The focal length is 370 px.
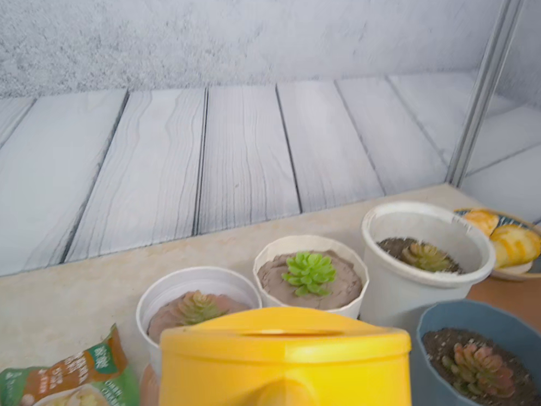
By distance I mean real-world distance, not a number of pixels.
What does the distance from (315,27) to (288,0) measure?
0.066 metres

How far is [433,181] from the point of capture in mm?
944

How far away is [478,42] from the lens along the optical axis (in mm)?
800

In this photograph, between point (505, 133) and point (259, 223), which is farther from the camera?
point (505, 133)

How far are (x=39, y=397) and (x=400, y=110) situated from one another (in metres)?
0.773

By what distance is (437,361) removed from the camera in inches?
14.54

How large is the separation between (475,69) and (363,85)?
0.992ft

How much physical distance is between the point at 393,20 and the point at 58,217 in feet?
2.199

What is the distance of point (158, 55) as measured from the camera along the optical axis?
56.6 cm

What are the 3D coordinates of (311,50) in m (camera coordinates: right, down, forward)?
(0.074, -0.247, 0.659)

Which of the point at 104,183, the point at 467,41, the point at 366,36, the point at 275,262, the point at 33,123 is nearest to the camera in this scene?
the point at 275,262

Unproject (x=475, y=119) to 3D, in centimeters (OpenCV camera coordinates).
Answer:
(48.1, -17.9, 86.4)

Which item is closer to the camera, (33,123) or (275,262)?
(275,262)

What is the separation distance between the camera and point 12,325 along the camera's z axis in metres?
0.492

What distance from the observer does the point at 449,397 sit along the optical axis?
313mm

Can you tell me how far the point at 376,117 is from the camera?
2.547 ft

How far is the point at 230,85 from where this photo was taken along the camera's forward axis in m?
0.629
